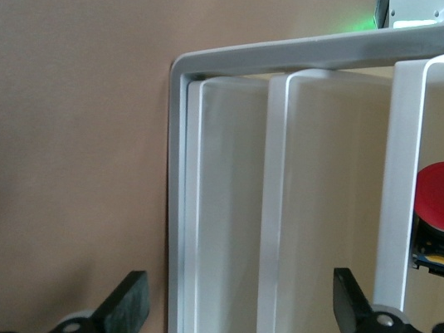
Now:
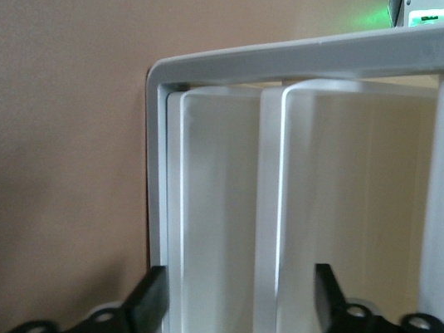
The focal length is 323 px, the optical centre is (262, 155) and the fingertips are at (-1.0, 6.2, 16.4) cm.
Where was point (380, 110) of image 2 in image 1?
[367, 98]
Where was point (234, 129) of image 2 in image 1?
[243, 112]
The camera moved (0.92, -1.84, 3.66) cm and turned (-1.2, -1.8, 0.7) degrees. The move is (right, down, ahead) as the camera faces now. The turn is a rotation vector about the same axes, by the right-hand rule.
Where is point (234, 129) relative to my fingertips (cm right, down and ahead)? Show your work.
In image 1: (243, 112)
Lens distortion: small
Corrected for the turn = (243, 112) rotated by (1.2, 1.8, -0.7) degrees = (253, 105)
Shift in y = 105 - 129 = -24 px
Pixels from centre = 105 - 155 = -50 px
Depth = (focal length * move down - pixels from centre * move ahead) / shift = (323 * (-1.84) - (-50) * 3.66) / (-24) = (-594.32 - (-183)) / (-24) = -411.32 / (-24) = 17.1 cm
Right of the camera = (x - centre x) * depth / focal length = (234 - 262) * 17.1 / 323 = -1.5 cm
Down from the camera = (y - centre y) * depth / focal length = (129 - 155) * 17.1 / 323 = -1.4 cm
From the fingertips = (right, down, depth) - fingertips = (-1.5, -1.4, 17.1) - (-1.0, 6.2, 16.4) = (-0.5, -7.6, 0.7) cm
If I closed now, would that point be between the fingertips? no
